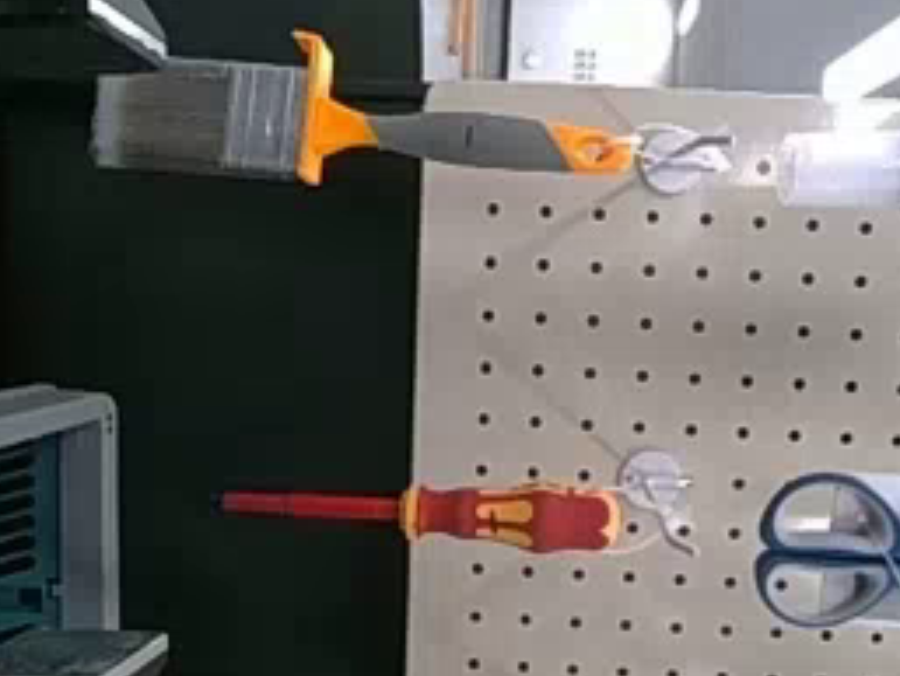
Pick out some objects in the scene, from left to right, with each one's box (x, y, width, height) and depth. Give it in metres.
paint brush: [91, 32, 546, 154], 0.329 m
red screwdriver: [217, 483, 406, 70], 0.352 m
clear plastic hook: [620, 448, 77, 109], 0.424 m
clear plastic hook: [637, 126, 98, 70], 0.404 m

